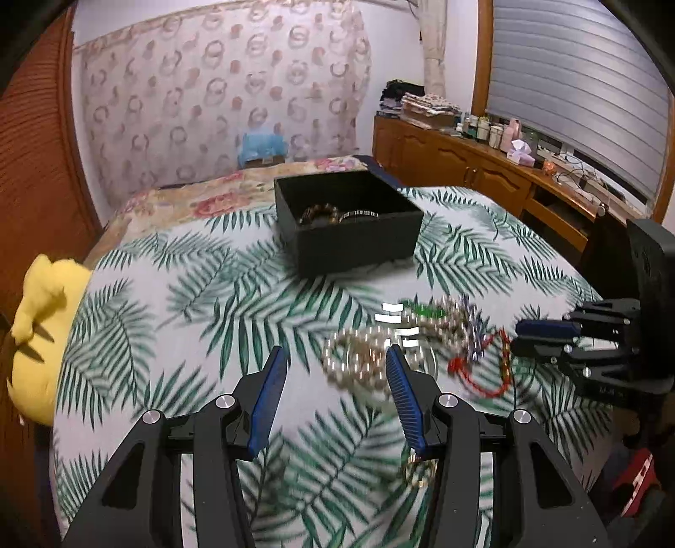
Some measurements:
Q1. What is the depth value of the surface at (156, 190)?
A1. 42.2 inches

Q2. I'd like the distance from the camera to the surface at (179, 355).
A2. 6.9 inches

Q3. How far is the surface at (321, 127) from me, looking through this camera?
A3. 71.8 inches

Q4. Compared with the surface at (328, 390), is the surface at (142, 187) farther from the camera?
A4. Yes

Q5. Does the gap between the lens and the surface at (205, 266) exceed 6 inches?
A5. Yes

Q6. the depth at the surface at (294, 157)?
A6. 75.9 inches

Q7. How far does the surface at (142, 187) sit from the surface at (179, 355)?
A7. 84.7 inches

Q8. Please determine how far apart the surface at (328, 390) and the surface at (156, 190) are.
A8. 56.8 inches

